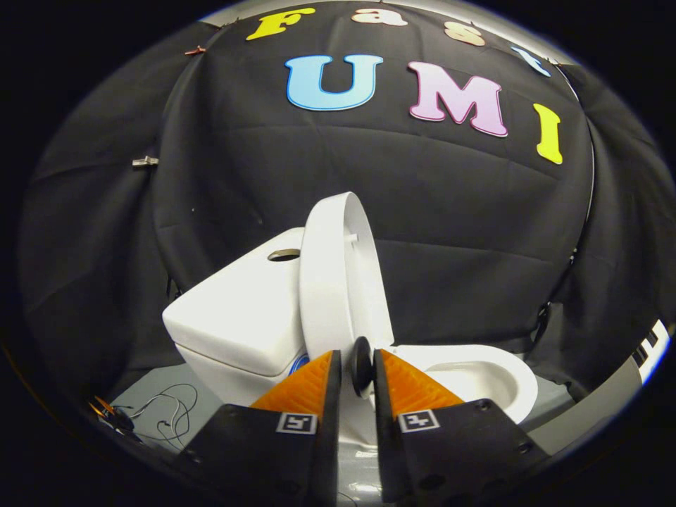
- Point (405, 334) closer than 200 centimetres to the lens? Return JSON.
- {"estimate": true}
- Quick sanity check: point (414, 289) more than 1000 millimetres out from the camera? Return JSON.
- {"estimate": false}
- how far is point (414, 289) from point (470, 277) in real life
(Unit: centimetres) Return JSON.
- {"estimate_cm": 22.0}
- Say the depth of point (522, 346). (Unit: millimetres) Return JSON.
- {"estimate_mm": 859}
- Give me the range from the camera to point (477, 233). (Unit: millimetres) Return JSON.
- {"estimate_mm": 683}
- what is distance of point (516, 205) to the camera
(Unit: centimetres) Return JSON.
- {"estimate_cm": 62.8}
